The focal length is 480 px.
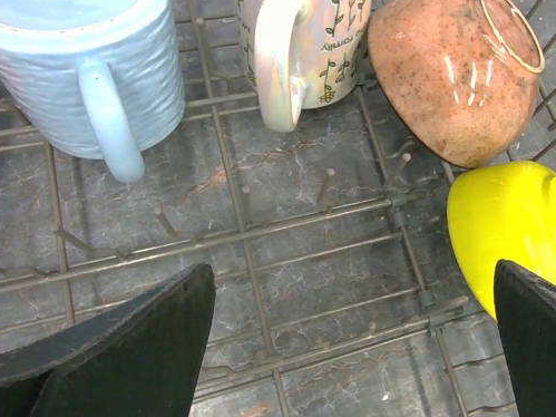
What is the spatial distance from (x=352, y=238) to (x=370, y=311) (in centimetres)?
5.6

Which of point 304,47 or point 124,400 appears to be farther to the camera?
point 304,47

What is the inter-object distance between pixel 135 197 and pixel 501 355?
0.29 metres

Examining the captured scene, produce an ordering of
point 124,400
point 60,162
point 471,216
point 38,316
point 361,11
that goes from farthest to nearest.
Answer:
point 60,162
point 38,316
point 361,11
point 471,216
point 124,400

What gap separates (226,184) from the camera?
373 mm

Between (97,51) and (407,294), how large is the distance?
250 mm

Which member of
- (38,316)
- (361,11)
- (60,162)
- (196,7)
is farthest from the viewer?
(196,7)

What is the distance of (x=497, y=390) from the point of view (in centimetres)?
32.8

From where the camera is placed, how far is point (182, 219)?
1.191ft

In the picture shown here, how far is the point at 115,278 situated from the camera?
0.35m

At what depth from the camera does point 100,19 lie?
0.856 feet

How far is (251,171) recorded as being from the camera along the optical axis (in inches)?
14.83

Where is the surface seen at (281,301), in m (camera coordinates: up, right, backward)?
(-0.066, 0.003, -0.346)

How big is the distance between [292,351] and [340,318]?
0.04 m

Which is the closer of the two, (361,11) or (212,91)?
(361,11)

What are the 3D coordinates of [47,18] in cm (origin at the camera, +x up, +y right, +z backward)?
(9.5, -11.3, -26.1)

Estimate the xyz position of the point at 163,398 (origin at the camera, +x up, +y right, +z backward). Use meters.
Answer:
(-0.043, -0.025, -0.114)

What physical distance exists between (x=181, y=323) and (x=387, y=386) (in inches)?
9.76

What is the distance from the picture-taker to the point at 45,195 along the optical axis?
14.42 inches

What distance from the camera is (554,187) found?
10.09 inches

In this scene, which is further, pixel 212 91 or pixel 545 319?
pixel 212 91

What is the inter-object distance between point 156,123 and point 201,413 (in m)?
0.19

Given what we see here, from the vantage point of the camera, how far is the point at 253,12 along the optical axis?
282 millimetres
